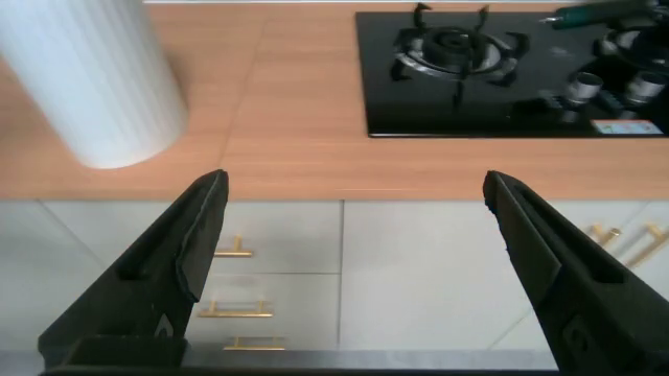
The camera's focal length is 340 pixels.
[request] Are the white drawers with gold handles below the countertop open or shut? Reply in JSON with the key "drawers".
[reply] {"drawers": "shut"}
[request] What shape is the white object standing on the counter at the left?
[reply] Roughly cylindrical
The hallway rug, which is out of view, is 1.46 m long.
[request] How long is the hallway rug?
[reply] The hallway rug is 1.46 m long.
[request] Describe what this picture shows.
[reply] A black two-fingered gripper is in front of a kitchen counter with a wooden-looking top, a black gas hob, a white cylindrical object and white cabinets with gold handles.
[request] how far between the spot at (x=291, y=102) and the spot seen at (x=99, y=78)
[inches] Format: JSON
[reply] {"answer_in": 10.2}
